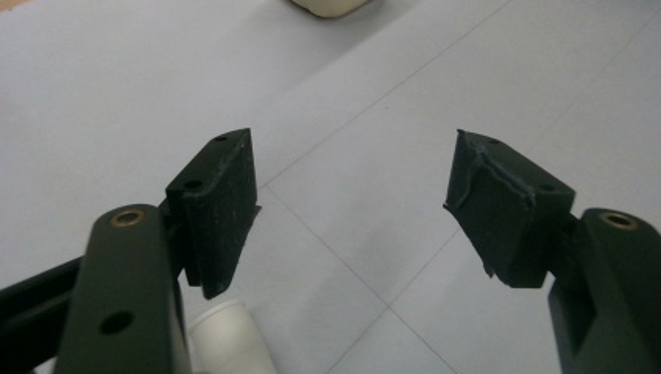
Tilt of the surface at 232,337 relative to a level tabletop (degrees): 17 deg
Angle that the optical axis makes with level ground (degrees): 58 deg
